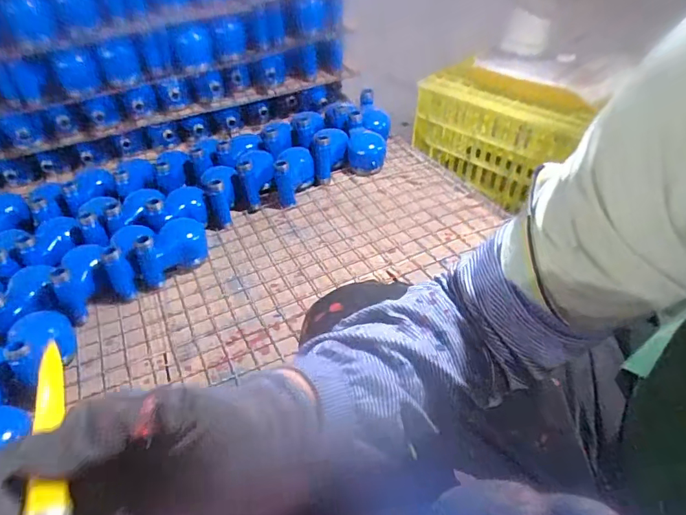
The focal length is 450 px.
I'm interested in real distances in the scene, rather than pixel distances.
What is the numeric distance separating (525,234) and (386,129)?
795mm

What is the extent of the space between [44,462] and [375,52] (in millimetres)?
1643

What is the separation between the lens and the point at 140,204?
0.797 metres

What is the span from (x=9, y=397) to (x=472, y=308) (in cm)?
60.5

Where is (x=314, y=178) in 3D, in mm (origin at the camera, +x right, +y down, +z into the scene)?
(-63, -162, 953)

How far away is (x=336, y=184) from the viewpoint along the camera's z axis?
0.965 m

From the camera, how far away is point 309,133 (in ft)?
3.196

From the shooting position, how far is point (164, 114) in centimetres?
101.4

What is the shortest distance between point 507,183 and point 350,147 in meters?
0.383

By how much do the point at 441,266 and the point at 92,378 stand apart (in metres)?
0.574

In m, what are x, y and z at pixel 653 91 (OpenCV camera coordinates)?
(0.141, -0.075, 0.222)

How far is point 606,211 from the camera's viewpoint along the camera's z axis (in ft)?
0.795

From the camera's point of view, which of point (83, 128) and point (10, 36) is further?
point (83, 128)

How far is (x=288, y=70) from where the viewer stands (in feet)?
3.585

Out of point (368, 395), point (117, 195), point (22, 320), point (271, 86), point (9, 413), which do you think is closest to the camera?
point (368, 395)

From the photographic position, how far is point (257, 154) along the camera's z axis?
92.3cm

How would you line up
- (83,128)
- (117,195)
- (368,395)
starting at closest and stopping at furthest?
(368,395) < (117,195) < (83,128)

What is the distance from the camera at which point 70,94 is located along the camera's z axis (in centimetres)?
90.4

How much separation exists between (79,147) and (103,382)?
602 millimetres

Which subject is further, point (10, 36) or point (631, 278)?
point (10, 36)

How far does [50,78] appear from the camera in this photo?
34.17 inches

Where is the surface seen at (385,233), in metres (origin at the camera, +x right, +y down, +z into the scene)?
(0.076, -0.042, 0.854)

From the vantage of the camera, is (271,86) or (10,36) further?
(271,86)
